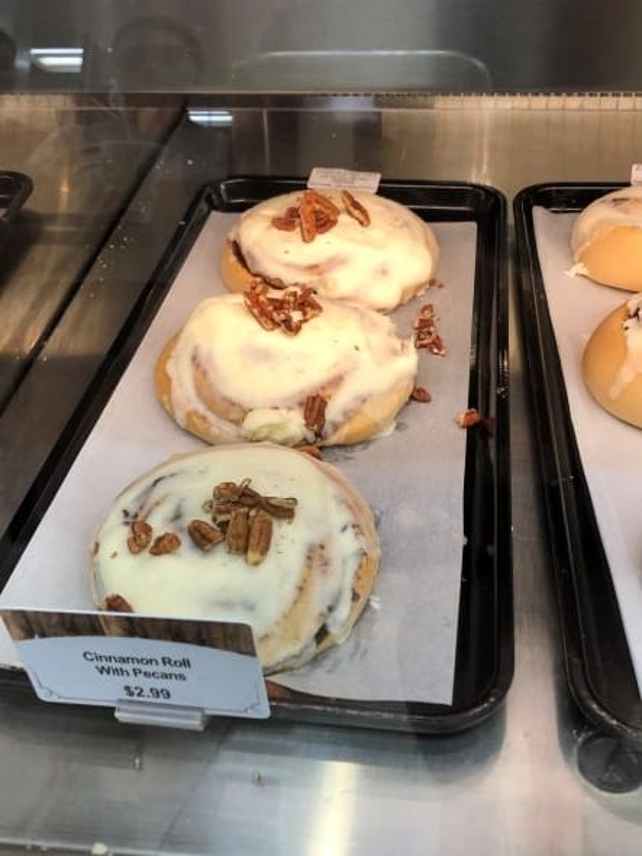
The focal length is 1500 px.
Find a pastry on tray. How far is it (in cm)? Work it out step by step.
Pixel: (242, 548)
Endpoints: (100, 530), (376, 562)
Span in pixels = √((376 − 100)² + (562 − 530)²) = 278 px
True span ≈ 12.9 cm
Depth = focal length × true span ÷ span in pixels = 1500 × 12.9 ÷ 278 = 69.6 cm
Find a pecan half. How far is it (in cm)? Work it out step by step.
Pixel: (260, 538)
Endpoints: (254, 564), (264, 512)
Span in pixels = √((264 − 254)² + (564 − 512)²) = 53 px
True span ≈ 2.4 cm
Depth = focal length × true span ÷ span in pixels = 1500 × 2.4 ÷ 53 = 67.9 cm
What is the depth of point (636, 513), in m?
0.73
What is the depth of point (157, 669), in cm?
62.1
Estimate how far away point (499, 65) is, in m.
0.87
